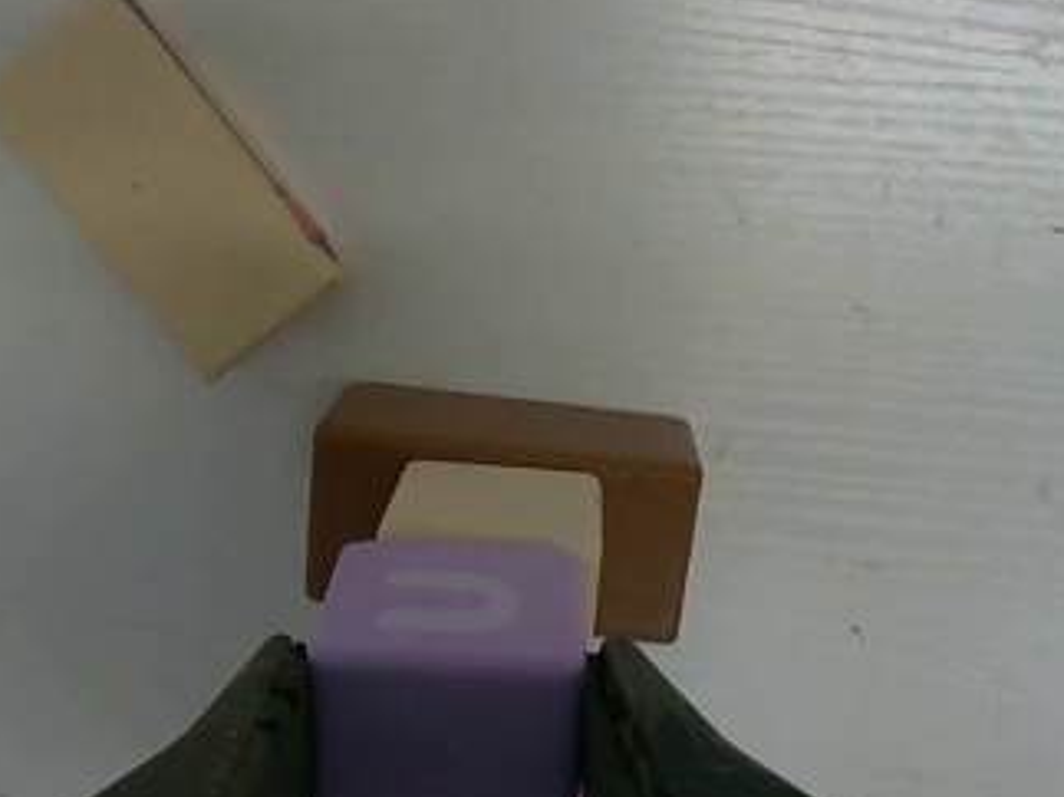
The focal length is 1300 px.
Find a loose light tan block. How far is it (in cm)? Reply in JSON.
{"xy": [156, 179], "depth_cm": 20.5}
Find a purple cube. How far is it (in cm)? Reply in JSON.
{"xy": [449, 716], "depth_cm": 13.3}
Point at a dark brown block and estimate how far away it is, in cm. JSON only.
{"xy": [512, 452], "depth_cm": 19.8}
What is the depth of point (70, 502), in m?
0.237
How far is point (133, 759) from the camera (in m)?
0.252
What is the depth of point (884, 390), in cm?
21.7
